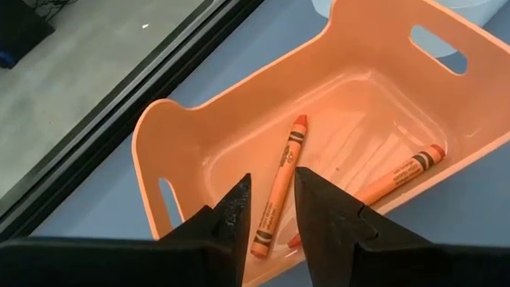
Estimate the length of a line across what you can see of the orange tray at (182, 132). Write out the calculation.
Real span ~ 15.7 cm
Edges: (151, 228), (483, 30)
Span in the image = sqrt((483 - 151)**2 + (228 - 30)**2) = 387 px
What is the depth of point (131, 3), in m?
2.00
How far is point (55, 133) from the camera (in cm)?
159.4
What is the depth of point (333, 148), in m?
0.17
